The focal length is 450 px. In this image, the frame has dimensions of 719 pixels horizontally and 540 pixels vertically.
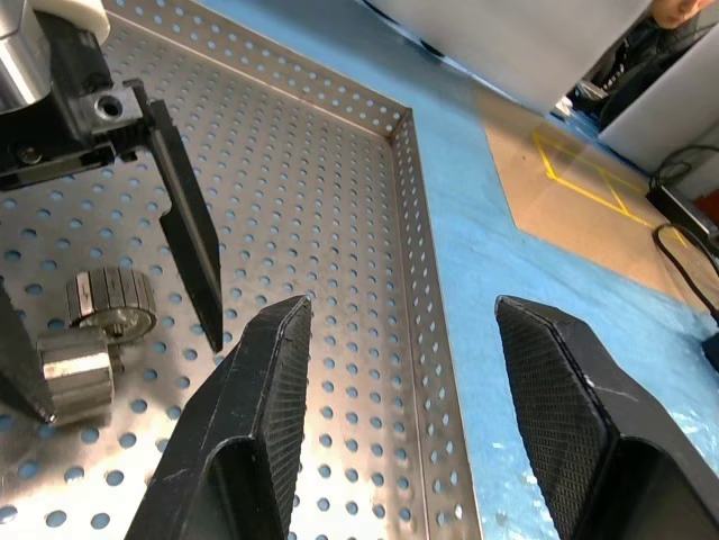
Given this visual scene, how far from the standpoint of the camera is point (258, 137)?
321 mm

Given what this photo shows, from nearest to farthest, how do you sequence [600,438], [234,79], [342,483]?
[600,438] < [342,483] < [234,79]

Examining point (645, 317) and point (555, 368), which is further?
point (645, 317)

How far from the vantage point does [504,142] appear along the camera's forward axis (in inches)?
22.62

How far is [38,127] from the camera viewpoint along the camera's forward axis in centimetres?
11.5

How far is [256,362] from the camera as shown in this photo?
0.235 ft

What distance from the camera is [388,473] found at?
0.665 ft

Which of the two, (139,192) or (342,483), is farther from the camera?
(139,192)

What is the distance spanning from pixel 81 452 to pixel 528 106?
76.3 centimetres

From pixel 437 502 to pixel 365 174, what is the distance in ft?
0.81

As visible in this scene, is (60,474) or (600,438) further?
(60,474)

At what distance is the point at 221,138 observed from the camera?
0.30 m

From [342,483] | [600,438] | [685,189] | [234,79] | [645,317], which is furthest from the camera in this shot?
[685,189]

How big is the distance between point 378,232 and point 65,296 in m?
0.20

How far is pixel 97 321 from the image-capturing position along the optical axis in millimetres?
172

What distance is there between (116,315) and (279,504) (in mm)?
138

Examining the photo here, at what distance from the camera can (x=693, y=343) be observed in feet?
1.59

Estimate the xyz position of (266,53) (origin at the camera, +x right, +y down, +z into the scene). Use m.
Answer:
(-0.072, -0.175, 0.353)

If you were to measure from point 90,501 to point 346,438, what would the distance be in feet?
0.34

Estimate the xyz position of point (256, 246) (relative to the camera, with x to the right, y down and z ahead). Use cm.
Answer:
(-5.6, -1.3, 25.3)

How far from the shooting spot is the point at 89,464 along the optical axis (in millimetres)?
149

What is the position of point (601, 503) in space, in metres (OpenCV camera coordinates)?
(0.036, 0.034, 0.064)

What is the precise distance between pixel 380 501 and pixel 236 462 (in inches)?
6.09
